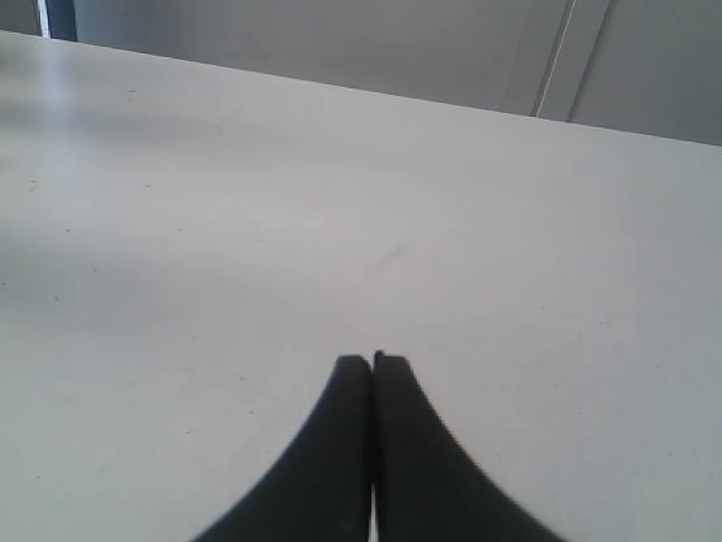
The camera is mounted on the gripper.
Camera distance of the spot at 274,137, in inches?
I'd say 23.4 inches.

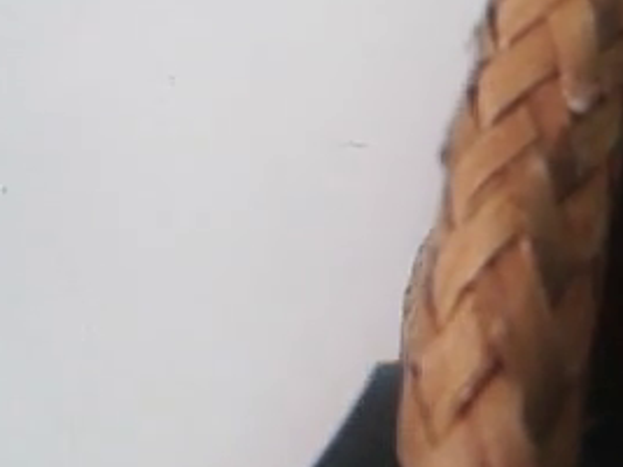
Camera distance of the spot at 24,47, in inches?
I'd say 15.8 inches.

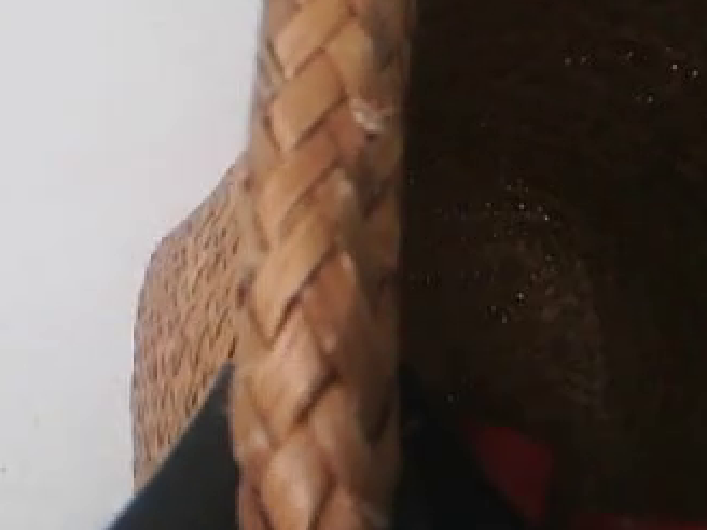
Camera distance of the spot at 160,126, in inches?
I'd say 22.3 inches.

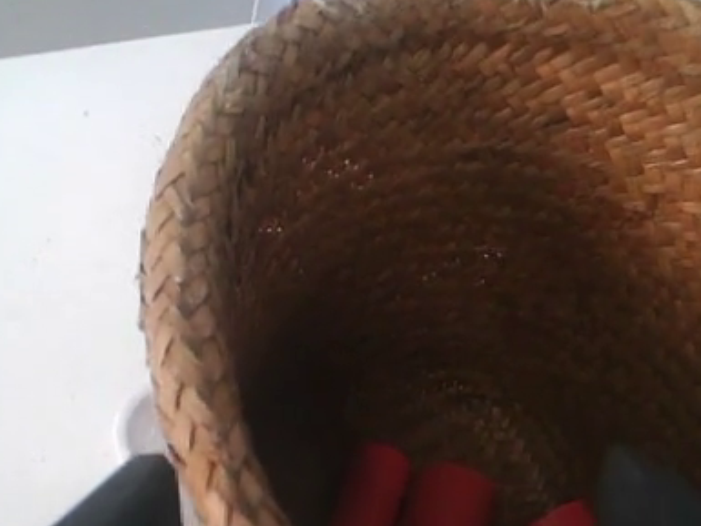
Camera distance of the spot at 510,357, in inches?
I'd say 16.0 inches.

